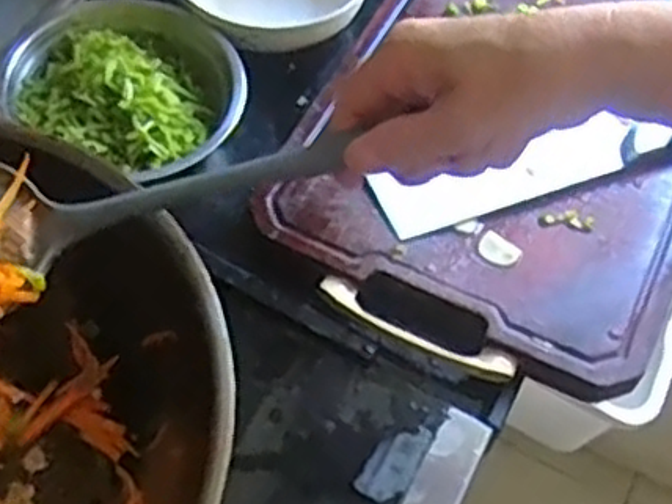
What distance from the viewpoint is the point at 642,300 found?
62.2 cm

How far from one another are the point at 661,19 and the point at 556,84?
46 mm

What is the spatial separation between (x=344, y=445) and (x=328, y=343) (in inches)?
2.44

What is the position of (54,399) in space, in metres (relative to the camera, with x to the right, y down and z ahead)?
(-0.148, 0.077, 0.505)

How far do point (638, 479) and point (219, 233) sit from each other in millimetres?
970

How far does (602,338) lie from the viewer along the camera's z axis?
0.600 m

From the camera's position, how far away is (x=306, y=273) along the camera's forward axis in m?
0.612

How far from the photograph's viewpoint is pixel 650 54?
38.7 centimetres

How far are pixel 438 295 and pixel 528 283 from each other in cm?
5.8

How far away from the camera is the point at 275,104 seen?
0.701 meters

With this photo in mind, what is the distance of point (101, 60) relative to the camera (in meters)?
0.640

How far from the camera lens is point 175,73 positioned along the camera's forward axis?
679 mm

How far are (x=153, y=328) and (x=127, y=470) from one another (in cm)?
7.0

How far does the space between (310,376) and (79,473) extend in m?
0.163

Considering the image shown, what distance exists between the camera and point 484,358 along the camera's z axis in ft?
1.944

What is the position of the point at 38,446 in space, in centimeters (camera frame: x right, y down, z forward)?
(-15.2, 9.9, 49.2)

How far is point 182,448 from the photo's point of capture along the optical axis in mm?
458

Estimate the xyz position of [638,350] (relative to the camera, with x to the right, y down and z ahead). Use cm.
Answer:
(18.1, 5.9, 60.0)
